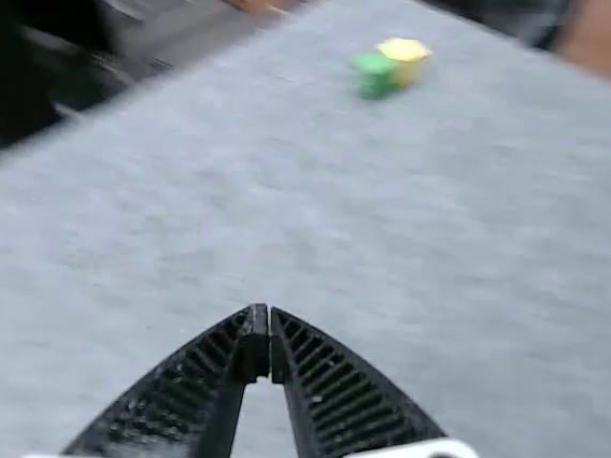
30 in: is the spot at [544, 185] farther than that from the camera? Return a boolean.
false
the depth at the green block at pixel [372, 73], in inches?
Roughly 15.9 in from the viewpoint.
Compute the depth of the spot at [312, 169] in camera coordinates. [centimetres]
That's 36.7 cm.
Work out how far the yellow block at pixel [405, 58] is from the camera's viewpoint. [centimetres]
Maybe 40.8 cm.
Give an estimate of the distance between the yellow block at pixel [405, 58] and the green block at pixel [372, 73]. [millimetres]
Best guess: 31 mm.
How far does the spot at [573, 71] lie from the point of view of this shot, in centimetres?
40.6 cm, roughly.
